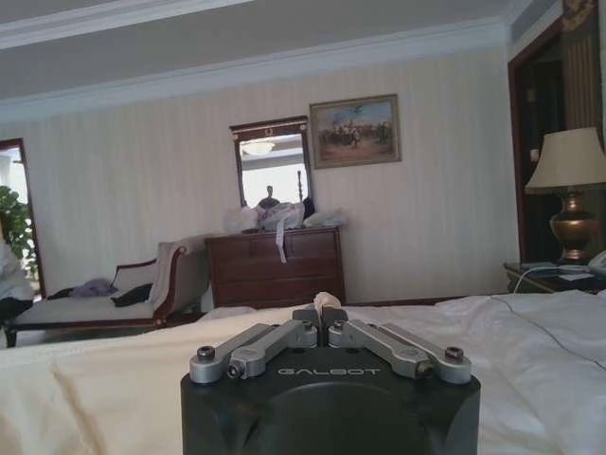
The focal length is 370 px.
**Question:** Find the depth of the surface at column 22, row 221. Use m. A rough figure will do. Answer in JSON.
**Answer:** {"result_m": 4.2}

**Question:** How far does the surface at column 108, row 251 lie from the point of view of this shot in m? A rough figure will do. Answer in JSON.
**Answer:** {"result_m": 3.9}

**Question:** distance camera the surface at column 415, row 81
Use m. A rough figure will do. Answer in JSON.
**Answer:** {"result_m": 3.3}

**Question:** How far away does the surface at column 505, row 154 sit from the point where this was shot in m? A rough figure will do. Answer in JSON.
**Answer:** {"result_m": 3.3}

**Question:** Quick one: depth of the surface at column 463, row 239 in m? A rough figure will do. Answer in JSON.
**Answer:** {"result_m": 3.4}

